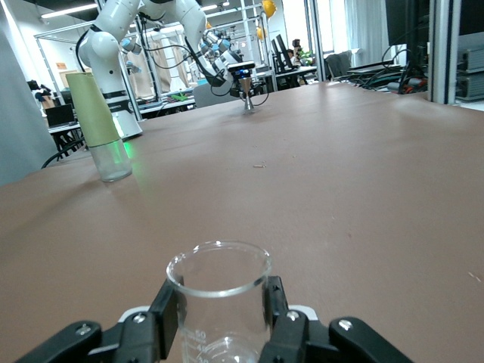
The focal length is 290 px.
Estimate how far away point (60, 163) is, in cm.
101.3
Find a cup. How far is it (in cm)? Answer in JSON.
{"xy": [219, 279], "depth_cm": 16.4}
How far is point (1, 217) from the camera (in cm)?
58.7
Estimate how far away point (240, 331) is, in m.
0.134
